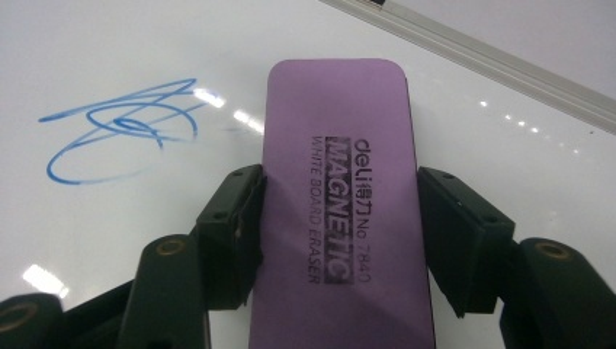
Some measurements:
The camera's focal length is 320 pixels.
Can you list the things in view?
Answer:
A purple eraser, black gripper fingers, a whiteboard with a metal-coloured frame edge, and a blue scribble.
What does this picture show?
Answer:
A black gripper holds a purple magnetic whiteboard eraser in front of a shiny whiteboard with a blue scribble on it.
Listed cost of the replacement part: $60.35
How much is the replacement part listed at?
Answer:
The replacement part is listed at $60.35.
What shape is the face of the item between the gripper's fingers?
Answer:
A rectangle with rounded corners.
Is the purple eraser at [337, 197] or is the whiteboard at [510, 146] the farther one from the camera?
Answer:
The whiteboard is farther.
